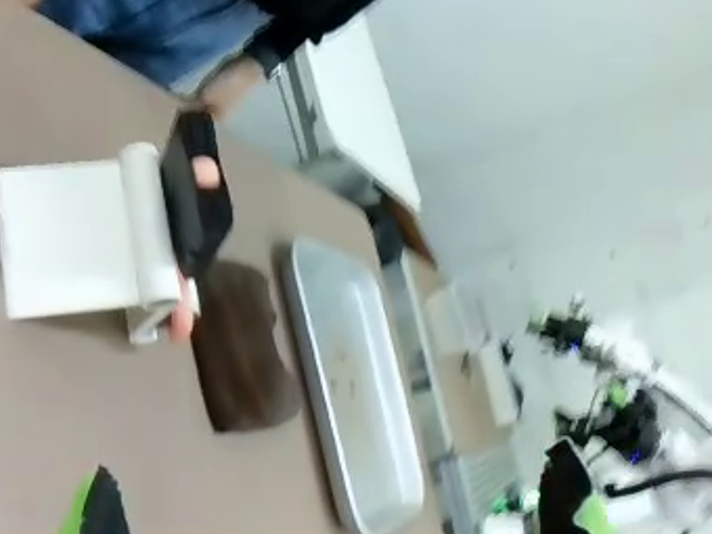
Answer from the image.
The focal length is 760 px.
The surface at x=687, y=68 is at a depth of 3.69 meters.
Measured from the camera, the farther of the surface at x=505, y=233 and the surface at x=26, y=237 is the surface at x=505, y=233.
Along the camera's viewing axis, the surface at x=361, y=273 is 1.09 meters out.
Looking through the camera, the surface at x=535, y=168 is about 4.05 meters away.
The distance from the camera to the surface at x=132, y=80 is 0.68 meters.
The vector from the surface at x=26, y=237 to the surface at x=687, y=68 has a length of 3.93 meters.
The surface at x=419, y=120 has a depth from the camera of 3.86 meters.
